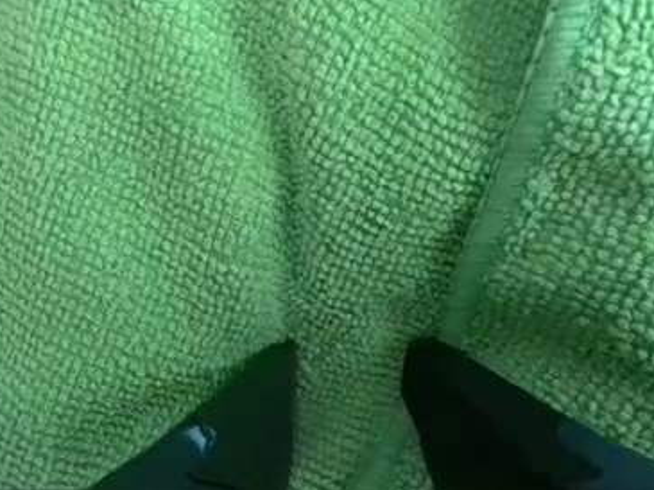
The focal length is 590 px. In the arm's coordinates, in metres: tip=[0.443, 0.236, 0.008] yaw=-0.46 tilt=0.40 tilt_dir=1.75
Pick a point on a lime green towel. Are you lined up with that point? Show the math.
Lime green towel: pixel (103, 171)
Where the gripper would land: (370, 376)
Offset right in the picture ≈ -0.045 m
Offset up in the picture ≈ 0.037 m
Picture right, in the arm's axes = (cos(yaw), sin(yaw)) = (cos(-0.46), sin(-0.46)) = (0.896, -0.444)
Picture up, in the arm's axes = (-sin(yaw), cos(yaw)) = (0.444, 0.896)
Move = offset right * picture right + offset up * picture up = -0.045 * (0.896, -0.444) + 0.037 * (0.444, 0.896) = (-0.024, 0.053) m
Target = tip + move = (0.443, 0.236) + (-0.024, 0.053) = (0.419, 0.289) m
Length of the move = sqrt((-0.024)^2 + 0.053^2) = 0.058 m
Lined up (within 0.02 m)? 0.058 >= 0.02, so no
